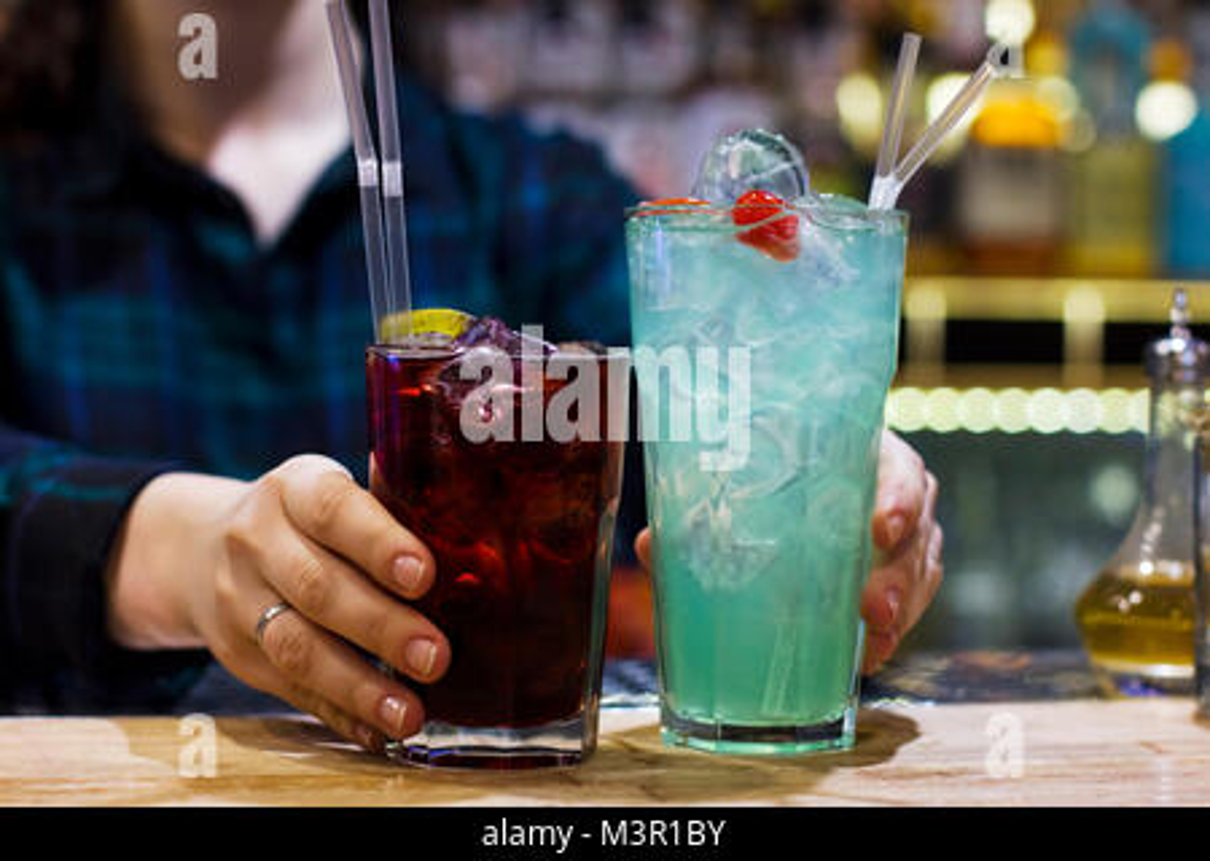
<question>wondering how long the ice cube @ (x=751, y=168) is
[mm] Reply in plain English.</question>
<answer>In the real world, the longest dimension of the ice cube @ (x=751, y=168) is about 33 millimeters.</answer>
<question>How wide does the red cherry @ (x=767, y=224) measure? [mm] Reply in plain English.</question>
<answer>A gripper closing on the red cherry @ (x=767, y=224) needs an opening of about 23 millimeters.</answer>
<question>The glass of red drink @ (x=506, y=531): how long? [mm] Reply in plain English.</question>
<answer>Physically, the glass of red drink @ (x=506, y=531) is about 128 millimeters in length.</answer>
